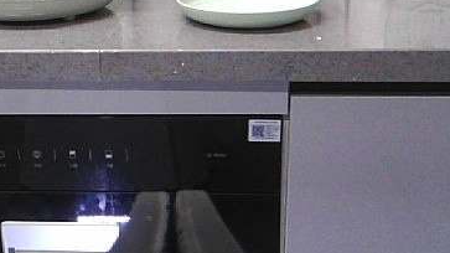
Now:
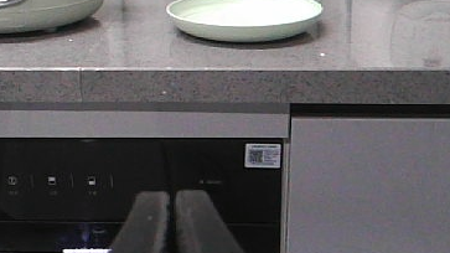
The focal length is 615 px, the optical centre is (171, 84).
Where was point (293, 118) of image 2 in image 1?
[292, 96]
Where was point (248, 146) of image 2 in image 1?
[251, 122]
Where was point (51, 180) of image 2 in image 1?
[72, 153]
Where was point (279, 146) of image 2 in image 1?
[279, 122]
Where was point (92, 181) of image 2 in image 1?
[109, 154]
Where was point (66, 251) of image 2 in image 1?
[85, 219]
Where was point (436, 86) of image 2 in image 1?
[421, 65]
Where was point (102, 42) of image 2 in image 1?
[117, 29]
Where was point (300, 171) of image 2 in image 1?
[299, 145]
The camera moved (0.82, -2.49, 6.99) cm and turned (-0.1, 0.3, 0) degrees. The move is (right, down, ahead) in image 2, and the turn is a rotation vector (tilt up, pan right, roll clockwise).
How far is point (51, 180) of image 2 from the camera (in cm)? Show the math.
Same point in image 1: (72, 153)
Lens distortion: small
With the camera's turn undone = (72, 153) rotated by (0.1, -0.3, 0) degrees = (69, 152)
Disparity in y = 152 − 180 = -28 px
Pixels from centre = 152 − 84 = 68 px
Depth = (focal length × move down − pixels from centre × move ahead) ÷ disparity = (615 × (-2.49) − 68 × 6.99) ÷ (-28) = (-1531.35 − 475.32) ÷ (-28) = -2006.67 ÷ (-28) = 71.7 cm
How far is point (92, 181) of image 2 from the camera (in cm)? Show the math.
Same point in image 1: (109, 154)
Lens distortion: small
With the camera's turn undone = (109, 154) rotated by (0.1, -0.3, 0) degrees = (106, 153)
Disparity in y = 153 − 181 = -28 px
Pixels from centre = 153 − 84 = 69 px
Depth = (focal length × move down − pixels from centre × move ahead) ÷ disparity = (615 × (-2.49) − 69 × 6.99) ÷ (-28) = (-1531.35 − 482.31) ÷ (-28) = -2013.66 ÷ (-28) = 71.9 cm
